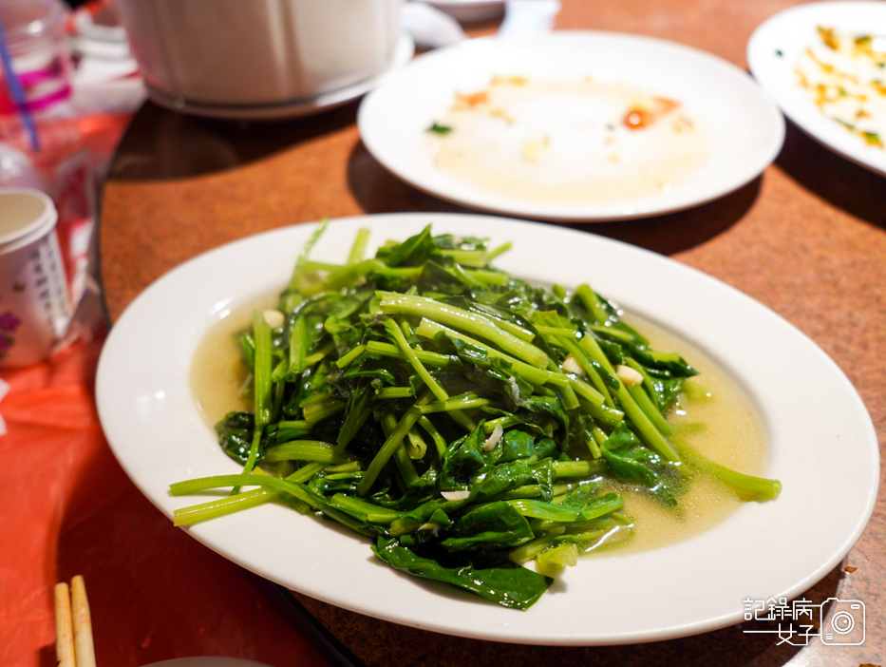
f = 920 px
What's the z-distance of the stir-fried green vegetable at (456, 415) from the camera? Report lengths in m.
Roughly 0.351 m.
